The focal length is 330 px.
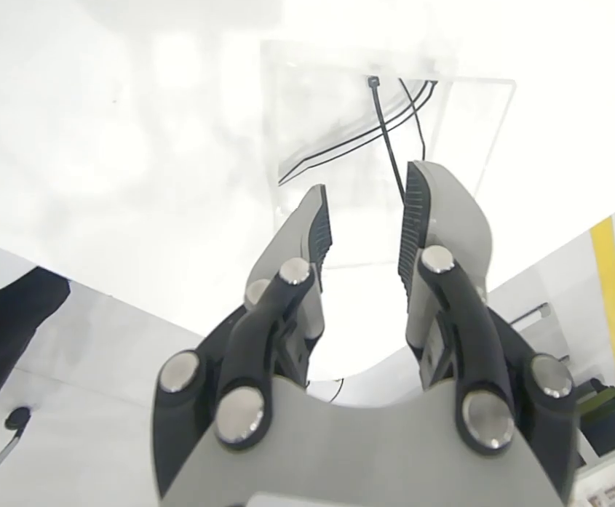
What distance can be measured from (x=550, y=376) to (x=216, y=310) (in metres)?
0.198

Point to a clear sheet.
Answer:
(475, 132)

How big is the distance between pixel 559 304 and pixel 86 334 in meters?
2.006

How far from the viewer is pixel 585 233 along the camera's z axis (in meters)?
1.210

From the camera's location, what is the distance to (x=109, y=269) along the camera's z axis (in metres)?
0.199

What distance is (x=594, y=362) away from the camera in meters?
2.081

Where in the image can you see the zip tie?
[381,126]

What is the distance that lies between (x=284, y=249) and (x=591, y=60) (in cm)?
19.3

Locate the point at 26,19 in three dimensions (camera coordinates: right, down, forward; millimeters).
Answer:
(-96, -82, 117)

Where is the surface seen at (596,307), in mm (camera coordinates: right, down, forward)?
(1588, 304, 1622)

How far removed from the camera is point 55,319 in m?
1.222

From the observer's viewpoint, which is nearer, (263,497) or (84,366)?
(263,497)

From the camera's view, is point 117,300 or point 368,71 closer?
point 368,71

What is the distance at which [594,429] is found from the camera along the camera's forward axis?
7.019 ft

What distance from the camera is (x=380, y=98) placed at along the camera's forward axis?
14.3 centimetres

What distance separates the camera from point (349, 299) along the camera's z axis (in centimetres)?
24.4

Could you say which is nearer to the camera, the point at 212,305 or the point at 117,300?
the point at 212,305

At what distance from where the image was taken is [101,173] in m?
0.160

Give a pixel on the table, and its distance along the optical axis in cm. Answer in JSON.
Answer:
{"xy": [91, 8], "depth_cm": 11.5}

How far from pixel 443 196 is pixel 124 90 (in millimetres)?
132
